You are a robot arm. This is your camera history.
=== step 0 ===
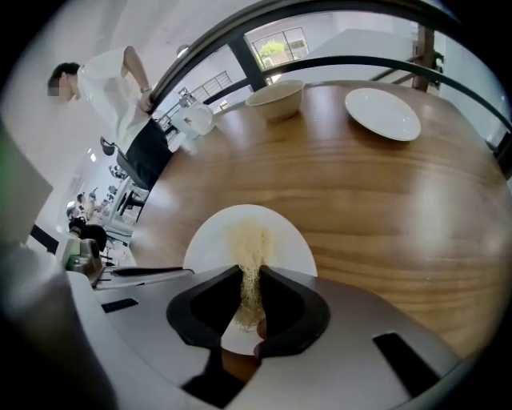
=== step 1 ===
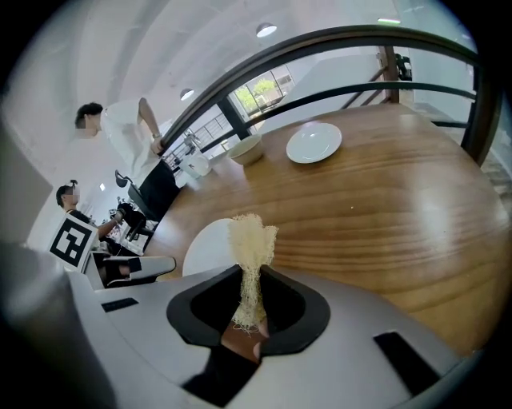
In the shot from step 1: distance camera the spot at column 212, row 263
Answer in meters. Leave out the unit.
0.195

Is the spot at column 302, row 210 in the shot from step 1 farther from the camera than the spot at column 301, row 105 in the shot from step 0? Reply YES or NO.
NO.

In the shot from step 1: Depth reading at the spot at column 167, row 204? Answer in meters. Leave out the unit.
0.819

